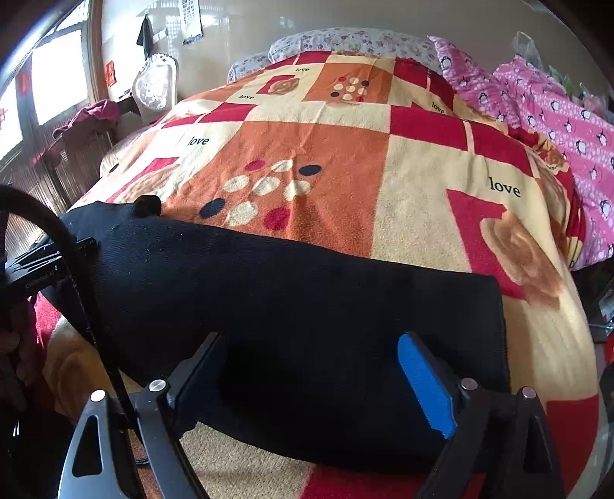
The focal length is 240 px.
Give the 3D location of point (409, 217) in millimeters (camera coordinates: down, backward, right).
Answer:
(-48, -193, 89)

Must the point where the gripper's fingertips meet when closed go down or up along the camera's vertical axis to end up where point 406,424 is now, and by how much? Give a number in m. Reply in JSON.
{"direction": "down", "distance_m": 0.031}

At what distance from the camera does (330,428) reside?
0.086m

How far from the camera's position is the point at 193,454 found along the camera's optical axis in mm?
81

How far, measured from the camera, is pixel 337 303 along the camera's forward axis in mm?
120

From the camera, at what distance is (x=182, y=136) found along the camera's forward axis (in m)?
0.368

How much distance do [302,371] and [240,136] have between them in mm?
363

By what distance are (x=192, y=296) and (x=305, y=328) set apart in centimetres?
6.7

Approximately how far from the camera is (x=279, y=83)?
638 millimetres

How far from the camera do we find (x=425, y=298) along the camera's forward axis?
0.117 metres

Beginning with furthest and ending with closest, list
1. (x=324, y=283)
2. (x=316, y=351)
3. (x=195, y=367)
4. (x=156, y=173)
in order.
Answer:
(x=156, y=173), (x=324, y=283), (x=316, y=351), (x=195, y=367)

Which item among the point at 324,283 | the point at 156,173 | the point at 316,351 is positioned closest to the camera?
the point at 316,351

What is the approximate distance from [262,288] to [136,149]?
559 mm

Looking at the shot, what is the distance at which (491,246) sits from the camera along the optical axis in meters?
0.163

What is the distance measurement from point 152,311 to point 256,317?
6.7cm

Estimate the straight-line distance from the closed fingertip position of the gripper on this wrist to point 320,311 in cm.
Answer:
2.1

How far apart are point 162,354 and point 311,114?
14.87 inches

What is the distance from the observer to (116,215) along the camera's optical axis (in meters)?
0.181

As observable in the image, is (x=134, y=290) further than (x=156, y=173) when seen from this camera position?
No

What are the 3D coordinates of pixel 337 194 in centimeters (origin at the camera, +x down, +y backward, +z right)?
(-7.5, -22.1, 2.8)

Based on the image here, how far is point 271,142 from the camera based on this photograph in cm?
30.7

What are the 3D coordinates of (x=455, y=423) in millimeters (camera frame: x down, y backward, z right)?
(45, -49, 43)

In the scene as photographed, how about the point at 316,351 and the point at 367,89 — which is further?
the point at 367,89

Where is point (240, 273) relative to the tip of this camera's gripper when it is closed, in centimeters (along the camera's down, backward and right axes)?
(-3.6, -0.4, -4.1)

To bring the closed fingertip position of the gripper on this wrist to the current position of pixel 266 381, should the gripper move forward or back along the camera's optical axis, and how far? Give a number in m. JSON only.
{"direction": "back", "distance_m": 0.029}

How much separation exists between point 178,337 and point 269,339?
0.052 metres

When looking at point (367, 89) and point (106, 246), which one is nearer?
point (106, 246)
